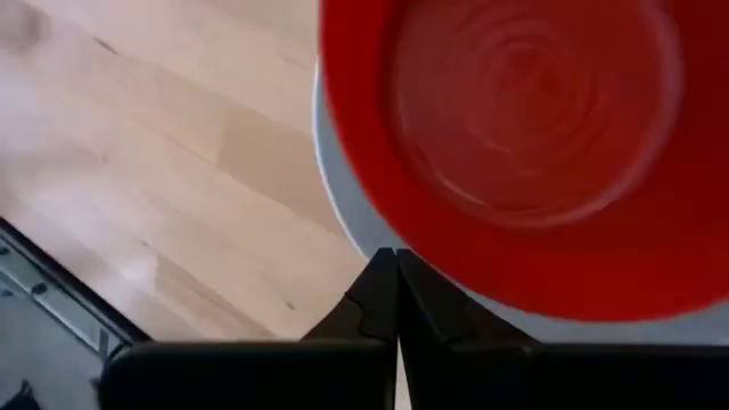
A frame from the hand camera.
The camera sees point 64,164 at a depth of 0.330 metres.
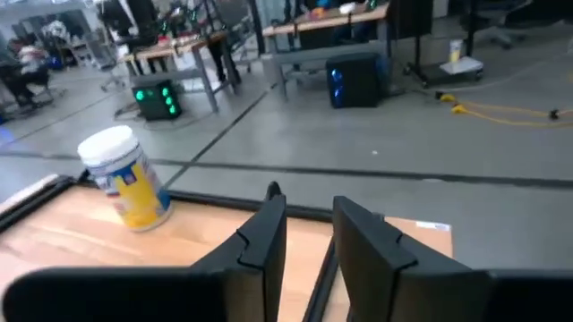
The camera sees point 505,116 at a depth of 2.333 metres.
